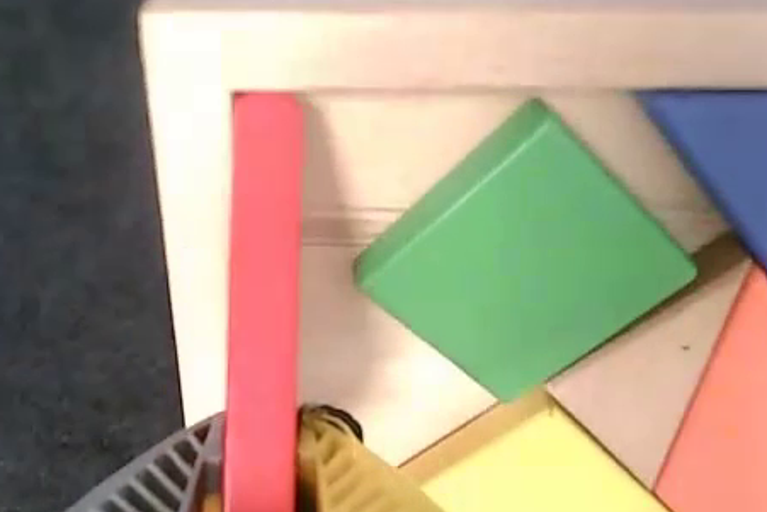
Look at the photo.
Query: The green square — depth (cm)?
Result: 10.7
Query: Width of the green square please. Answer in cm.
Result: 3.4
